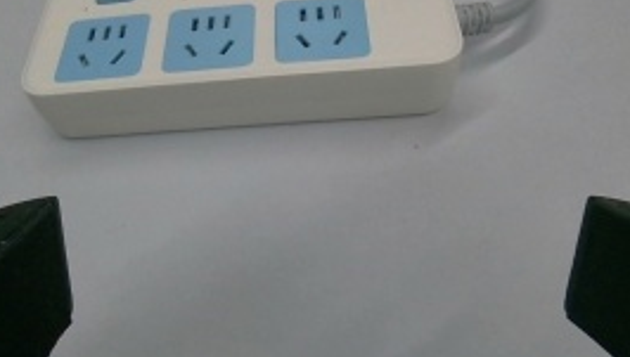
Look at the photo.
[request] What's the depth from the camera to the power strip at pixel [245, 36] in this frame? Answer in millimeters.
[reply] around 194 mm
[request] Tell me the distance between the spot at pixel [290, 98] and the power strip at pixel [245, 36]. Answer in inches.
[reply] around 1.1 in
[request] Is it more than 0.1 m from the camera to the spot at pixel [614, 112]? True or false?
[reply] true
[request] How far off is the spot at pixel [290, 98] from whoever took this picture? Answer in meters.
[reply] around 0.193 m
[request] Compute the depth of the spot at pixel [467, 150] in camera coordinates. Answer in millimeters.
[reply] around 196 mm
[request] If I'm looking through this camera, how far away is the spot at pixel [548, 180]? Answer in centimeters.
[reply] around 18.7 cm
